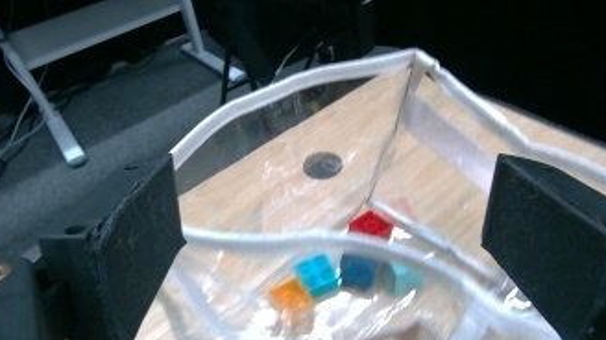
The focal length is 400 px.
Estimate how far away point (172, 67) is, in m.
2.045
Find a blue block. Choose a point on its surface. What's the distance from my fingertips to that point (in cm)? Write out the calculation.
Where the fingertips would meet: at (326, 174), depth ≈ 10.8 cm
Blue block: at (315, 270), depth ≈ 37.2 cm
Ahead = object depth - fingertip depth = 37.2 - 10.8 = 26.4 cm
Right of the fingertips ≈ 0.1 cm
Down from the fingertips ≈ 7.7 cm
Distance = √(ahead² + right² + down²) = √(26.4² + 0.1² + 7.7²) = 27.5 cm
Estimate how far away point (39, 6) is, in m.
1.629
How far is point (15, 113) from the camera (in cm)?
178.3
